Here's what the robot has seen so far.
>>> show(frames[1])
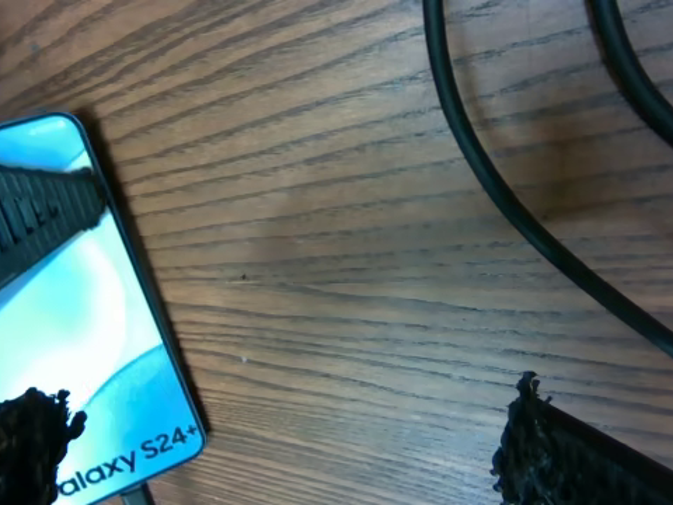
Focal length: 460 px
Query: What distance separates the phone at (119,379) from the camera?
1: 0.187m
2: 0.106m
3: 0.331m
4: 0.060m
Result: 1
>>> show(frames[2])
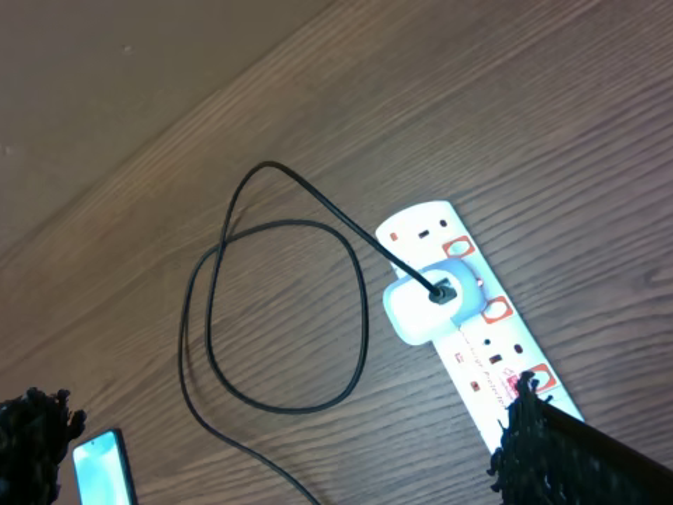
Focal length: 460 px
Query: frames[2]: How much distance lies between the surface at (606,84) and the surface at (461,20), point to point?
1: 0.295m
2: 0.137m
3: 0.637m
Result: 2
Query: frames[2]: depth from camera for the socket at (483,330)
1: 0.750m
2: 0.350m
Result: 2
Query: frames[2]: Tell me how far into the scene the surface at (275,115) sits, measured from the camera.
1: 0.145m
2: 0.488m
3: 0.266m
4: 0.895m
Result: 2
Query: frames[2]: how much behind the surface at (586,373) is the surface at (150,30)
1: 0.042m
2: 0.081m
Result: 2
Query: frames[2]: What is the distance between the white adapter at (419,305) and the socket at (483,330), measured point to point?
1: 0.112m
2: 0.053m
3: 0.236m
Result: 2
